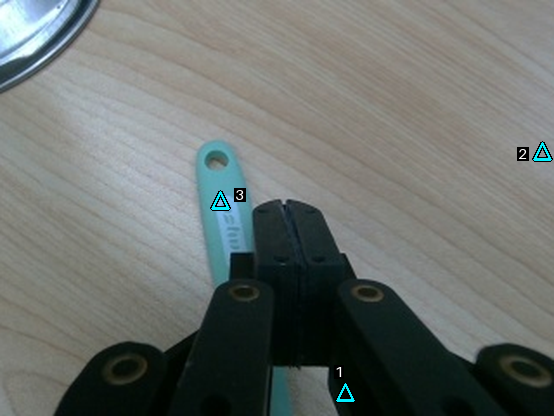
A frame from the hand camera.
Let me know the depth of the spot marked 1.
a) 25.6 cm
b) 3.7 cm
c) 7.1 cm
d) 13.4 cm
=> c) 7.1 cm
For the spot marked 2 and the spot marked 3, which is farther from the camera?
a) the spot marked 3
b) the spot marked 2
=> b) the spot marked 2
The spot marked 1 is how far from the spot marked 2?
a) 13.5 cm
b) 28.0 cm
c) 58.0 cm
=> a) 13.5 cm
